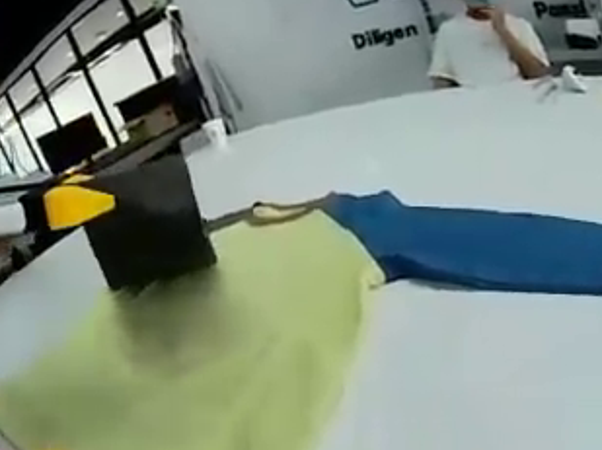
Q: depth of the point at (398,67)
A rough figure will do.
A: 2.7 meters
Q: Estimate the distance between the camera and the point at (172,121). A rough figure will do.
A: 2.8 meters
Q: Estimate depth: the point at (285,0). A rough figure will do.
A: 2.6 meters
